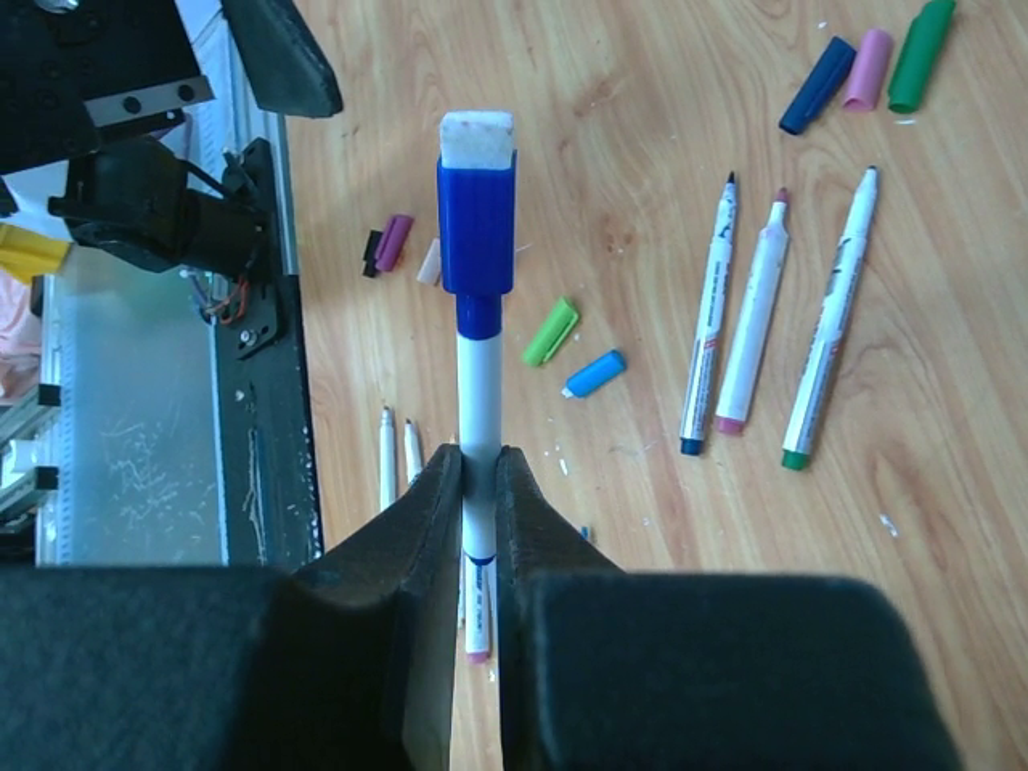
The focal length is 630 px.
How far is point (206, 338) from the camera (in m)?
0.588
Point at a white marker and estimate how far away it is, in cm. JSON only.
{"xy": [773, 241], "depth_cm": 27.5}
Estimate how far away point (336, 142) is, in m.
0.506
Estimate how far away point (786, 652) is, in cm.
3.1
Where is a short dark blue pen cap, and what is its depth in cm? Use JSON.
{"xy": [832, 65], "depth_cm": 26.7}
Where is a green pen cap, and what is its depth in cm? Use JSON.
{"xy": [562, 320], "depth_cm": 33.9}
